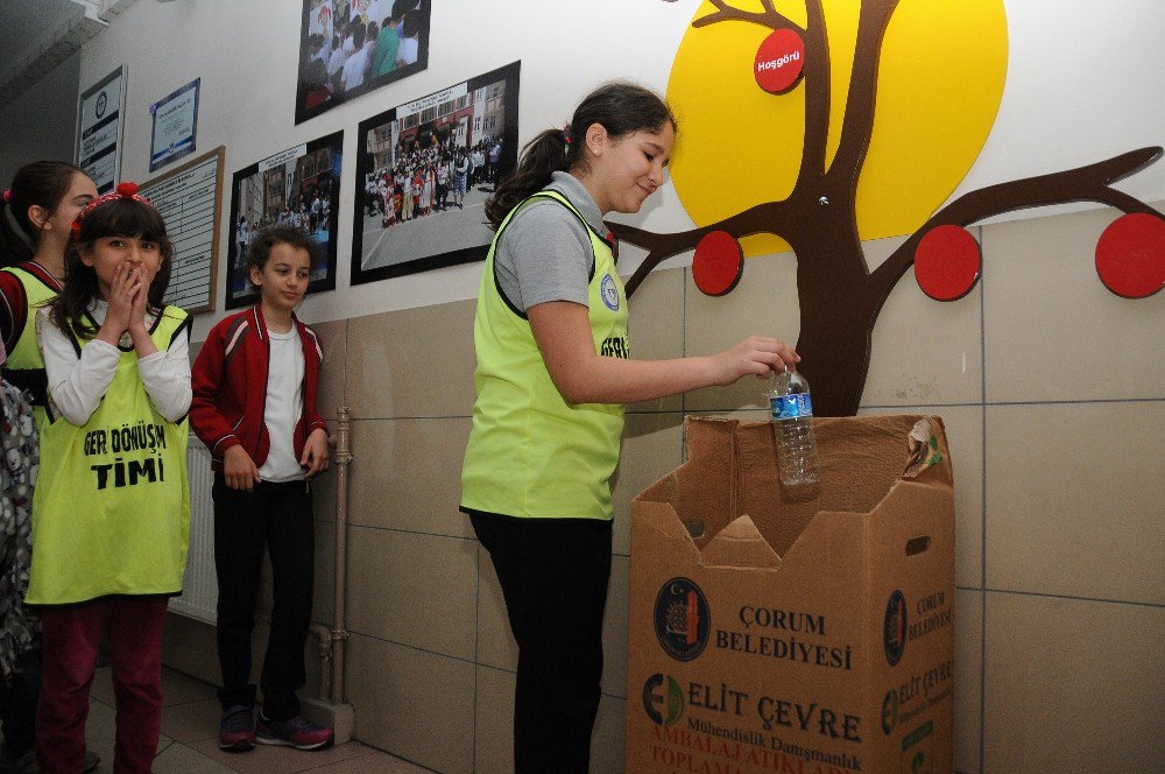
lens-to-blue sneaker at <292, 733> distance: 2.98 m.
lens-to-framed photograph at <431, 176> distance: 2.98 m.
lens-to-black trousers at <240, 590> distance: 3.03 m.
